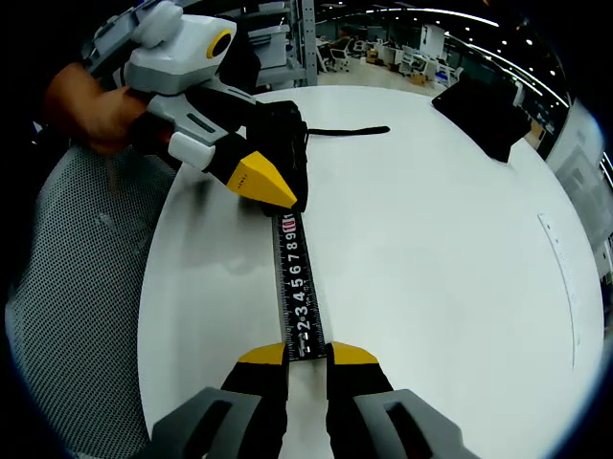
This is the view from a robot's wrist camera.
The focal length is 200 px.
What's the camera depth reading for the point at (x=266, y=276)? 0.153 metres
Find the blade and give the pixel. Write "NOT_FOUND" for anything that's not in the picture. (x=294, y=277)
